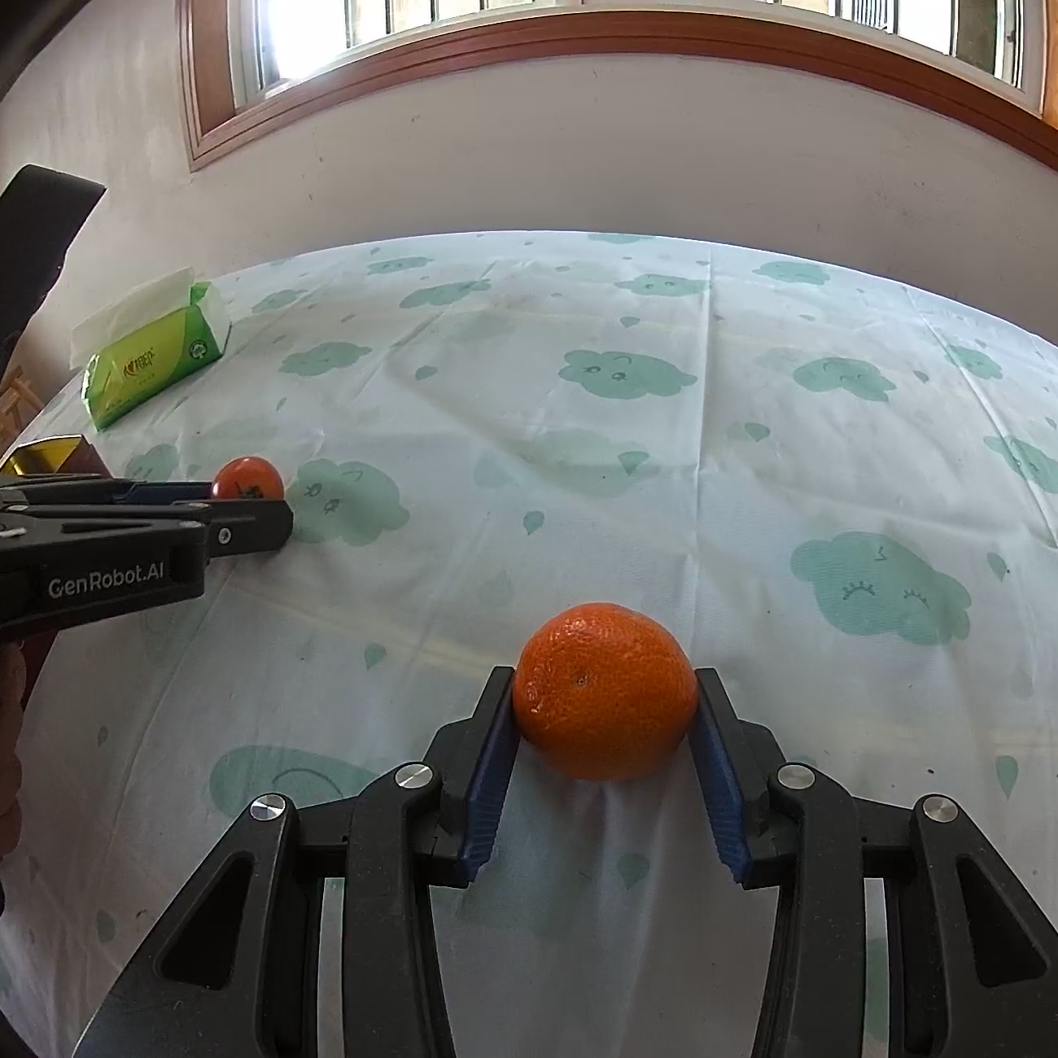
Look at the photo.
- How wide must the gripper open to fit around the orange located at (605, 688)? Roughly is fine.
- 4 cm
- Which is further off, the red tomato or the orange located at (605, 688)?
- The red tomato
